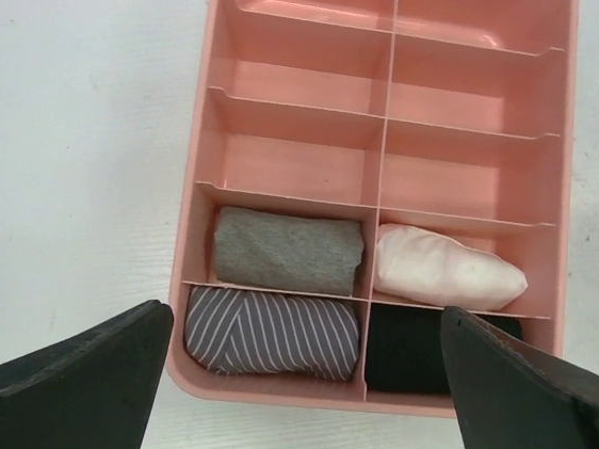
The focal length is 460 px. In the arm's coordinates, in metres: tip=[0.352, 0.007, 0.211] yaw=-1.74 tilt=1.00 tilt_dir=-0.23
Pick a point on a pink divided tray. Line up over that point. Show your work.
Pink divided tray: at (200, 160)
Where the gripper would land: (289, 313)
Offset right in the picture ≈ -0.056 m
Offset up in the picture ≈ 0.091 m
Picture right, in the arm's axes = (cos(yaw), sin(yaw)) = (cos(-1.74), sin(-1.74)) = (-0.168, -0.986)
Picture up, in the arm's axes = (-sin(yaw), cos(yaw)) = (0.986, -0.168)
Move = offset right × picture right + offset up × picture up = -0.056 × (-0.168, -0.986) + 0.091 × (0.986, -0.168) = (0.099, 0.040) m
Goal = tip + move = (0.352, 0.007) + (0.099, 0.040) = (0.451, 0.047) m
Length of the move = √(0.099² + 0.040²) = 0.107 m
Lined up before the move (within 0.02 m)? 0.107 ≥ 0.02, so no
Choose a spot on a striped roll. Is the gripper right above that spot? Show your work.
Striped roll: at (270, 333)
Where the gripper would land: (289, 313)
Offset right in the picture ≈ -0.012 m
Offset up in the picture ≈ -0.012 m
Picture right, in the arm's axes = (cos(yaw), sin(yaw)) = (cos(-1.74), sin(-1.74)) = (-0.168, -0.986)
Picture up, in the arm's axes = (-sin(yaw), cos(yaw)) = (0.986, -0.168)
Move = offset right × picture right + offset up × picture up = -0.012 × (-0.168, -0.986) + (-0.012) × (0.986, -0.168) = (-0.010, 0.014) m
Goal = tip + move = (0.352, 0.007) + (-0.010, 0.014) = (0.342, 0.021) m
Length of the move = √((-0.010)² + 0.014²) = 0.017 m
Lined up (within 0.02 m)? 0.017 < 0.02, so yes
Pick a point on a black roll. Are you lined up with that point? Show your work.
Black roll: at (408, 347)
Where the gripper would land: (289, 313)
Offset right in the picture ≈ 0.073 m
Offset up in the picture ≈ -0.020 m
Picture right, in the arm's axes = (cos(yaw), sin(yaw)) = (cos(-1.74), sin(-1.74)) = (-0.168, -0.986)
Picture up, in the arm's axes = (-sin(yaw), cos(yaw)) = (0.986, -0.168)
Move = offset right × picture right + offset up × picture up = 0.073 × (-0.168, -0.986) + (-0.020) × (0.986, -0.168) = (-0.032, -0.069) m
Goal = tip + move = (0.352, 0.007) + (-0.032, -0.069) = (0.320, -0.062) m
Length of the move = √((-0.032)² + (-0.069)²) = 0.076 m
Lined up (within 0.02 m)? 0.076 ≥ 0.02, so no
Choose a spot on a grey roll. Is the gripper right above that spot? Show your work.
Grey roll: at (288, 251)
Where the gripper would land: (289, 313)
Offset right in the picture ≈ -0.002 m
Offset up in the picture ≈ 0.040 m
Picture right, in the arm's axes = (cos(yaw), sin(yaw)) = (cos(-1.74), sin(-1.74)) = (-0.168, -0.986)
Picture up, in the arm's axes = (-sin(yaw), cos(yaw)) = (0.986, -0.168)
Move = offset right × picture right + offset up × picture up = -0.002 × (-0.168, -0.986) + 0.040 × (0.986, -0.168) = (0.040, -0.005) m
Goal = tip + move = (0.352, 0.007) + (0.040, -0.005) = (0.392, 0.002) m
Length of the move = √(0.040² + (-0.005)²) = 0.040 m
Lined up (within 0.02 m)? 0.040 ≥ 0.02, so no
